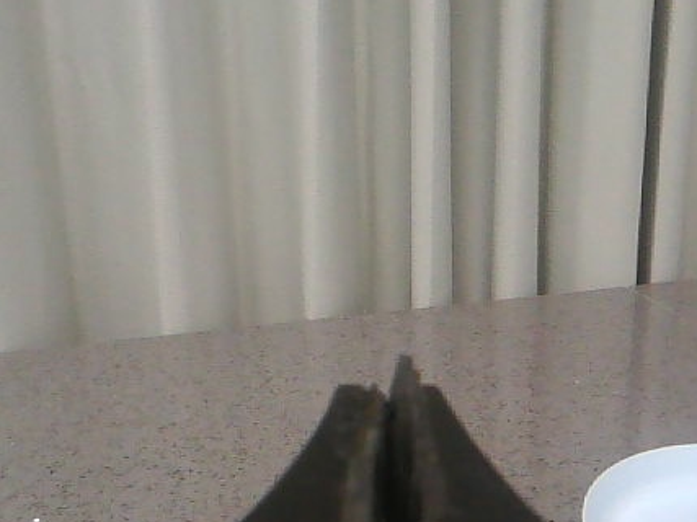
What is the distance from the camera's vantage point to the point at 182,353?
2.318 ft

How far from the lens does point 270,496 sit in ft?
0.282

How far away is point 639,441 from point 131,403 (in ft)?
1.198

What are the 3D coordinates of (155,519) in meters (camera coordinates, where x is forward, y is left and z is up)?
(0.461, 0.108, -0.146)

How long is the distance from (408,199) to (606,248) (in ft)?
0.726

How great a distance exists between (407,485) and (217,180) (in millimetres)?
661

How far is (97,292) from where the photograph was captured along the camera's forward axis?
0.749 metres

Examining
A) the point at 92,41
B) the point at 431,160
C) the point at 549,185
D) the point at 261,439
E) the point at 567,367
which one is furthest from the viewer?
the point at 549,185

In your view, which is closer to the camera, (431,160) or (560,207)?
(431,160)

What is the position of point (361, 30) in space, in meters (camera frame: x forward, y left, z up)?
(0.737, -0.012, 0.212)

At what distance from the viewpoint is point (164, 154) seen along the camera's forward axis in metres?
0.706

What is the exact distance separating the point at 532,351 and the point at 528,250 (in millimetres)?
167

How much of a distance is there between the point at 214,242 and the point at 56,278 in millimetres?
141

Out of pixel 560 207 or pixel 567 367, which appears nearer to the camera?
pixel 567 367

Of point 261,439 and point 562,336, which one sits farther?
point 562,336

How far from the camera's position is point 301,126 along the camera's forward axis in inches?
28.67

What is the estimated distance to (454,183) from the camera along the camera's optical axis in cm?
78.4

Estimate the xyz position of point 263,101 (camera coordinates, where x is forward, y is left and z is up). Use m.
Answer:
(0.731, 0.077, 0.144)

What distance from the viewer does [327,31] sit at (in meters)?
0.707

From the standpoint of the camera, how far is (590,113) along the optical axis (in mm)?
790

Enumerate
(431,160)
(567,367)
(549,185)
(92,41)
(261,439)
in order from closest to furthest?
(261,439) < (567,367) < (92,41) < (431,160) < (549,185)

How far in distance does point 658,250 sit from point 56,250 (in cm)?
60.0

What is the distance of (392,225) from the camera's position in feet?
2.576
